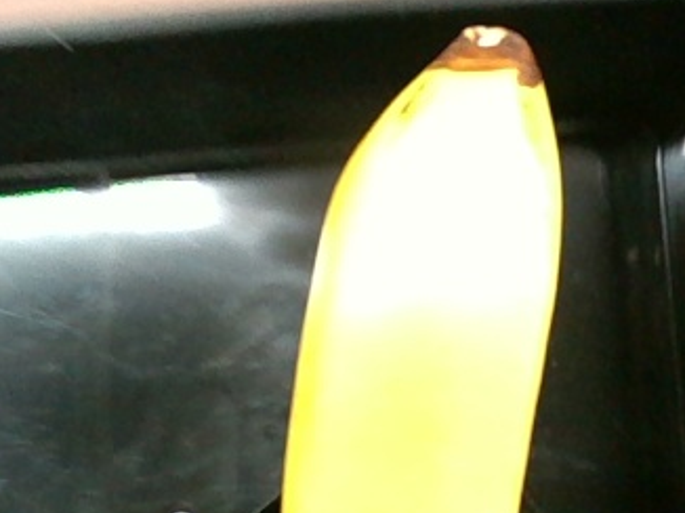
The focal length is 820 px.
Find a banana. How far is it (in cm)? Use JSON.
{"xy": [433, 291], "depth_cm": 10.8}
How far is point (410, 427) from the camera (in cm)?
10.9
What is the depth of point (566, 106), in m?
0.228
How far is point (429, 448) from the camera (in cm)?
11.0
